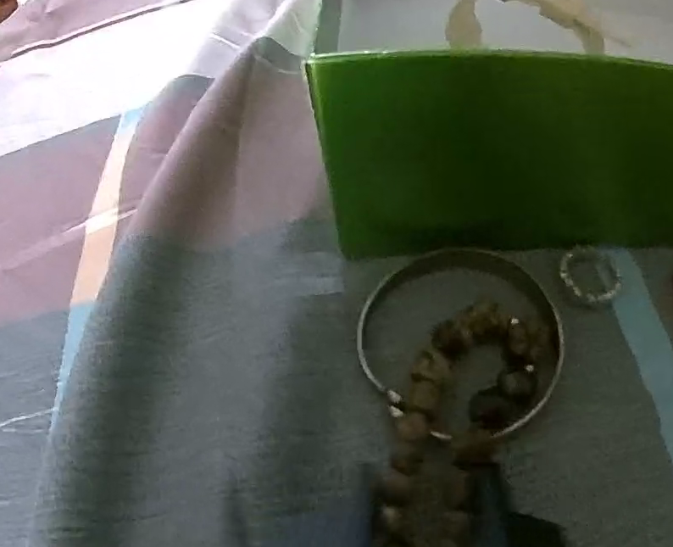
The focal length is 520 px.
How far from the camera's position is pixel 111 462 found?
12.7 cm

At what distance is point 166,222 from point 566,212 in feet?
0.425

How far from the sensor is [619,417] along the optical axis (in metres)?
0.123

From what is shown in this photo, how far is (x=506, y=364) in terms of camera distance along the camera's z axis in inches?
5.42

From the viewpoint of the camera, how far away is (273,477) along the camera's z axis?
0.125m

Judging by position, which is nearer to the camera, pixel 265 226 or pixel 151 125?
pixel 265 226

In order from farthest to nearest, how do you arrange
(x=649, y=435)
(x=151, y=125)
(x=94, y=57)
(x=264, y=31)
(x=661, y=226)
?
1. (x=94, y=57)
2. (x=264, y=31)
3. (x=151, y=125)
4. (x=661, y=226)
5. (x=649, y=435)

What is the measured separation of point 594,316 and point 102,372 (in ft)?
0.483

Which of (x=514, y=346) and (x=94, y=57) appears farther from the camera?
(x=94, y=57)

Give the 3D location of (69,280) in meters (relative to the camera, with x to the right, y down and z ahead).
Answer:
(-0.103, -0.001, 0.182)

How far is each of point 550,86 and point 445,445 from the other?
93 mm

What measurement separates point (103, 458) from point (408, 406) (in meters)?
0.085

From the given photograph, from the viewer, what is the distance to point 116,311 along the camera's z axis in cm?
14.9

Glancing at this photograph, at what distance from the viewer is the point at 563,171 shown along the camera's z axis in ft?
0.439

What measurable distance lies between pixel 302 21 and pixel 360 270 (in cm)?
17.5

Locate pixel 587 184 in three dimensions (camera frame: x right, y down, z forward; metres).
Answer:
(0.071, -0.028, 0.137)

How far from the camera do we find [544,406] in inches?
5.09

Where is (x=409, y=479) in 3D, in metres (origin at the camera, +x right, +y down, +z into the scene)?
(0.017, 0.050, 0.119)

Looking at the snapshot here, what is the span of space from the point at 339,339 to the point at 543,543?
8.4 centimetres

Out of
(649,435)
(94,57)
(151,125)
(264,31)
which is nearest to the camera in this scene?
(649,435)

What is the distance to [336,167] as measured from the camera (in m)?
0.137

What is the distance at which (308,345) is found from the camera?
14.7cm

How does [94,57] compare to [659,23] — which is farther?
[94,57]
